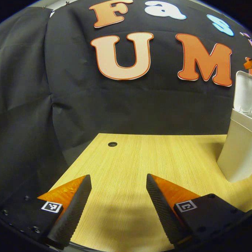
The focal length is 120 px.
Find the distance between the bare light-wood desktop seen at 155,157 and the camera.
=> It's 53.8 centimetres away.
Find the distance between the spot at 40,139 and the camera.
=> It's 46.3 centimetres away.
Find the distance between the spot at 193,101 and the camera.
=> It's 58.6 centimetres away.
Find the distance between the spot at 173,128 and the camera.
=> It's 68.8 centimetres away.
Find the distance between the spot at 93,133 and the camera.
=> It's 76.6 centimetres away.
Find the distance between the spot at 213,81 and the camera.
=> It's 50.3 centimetres away.
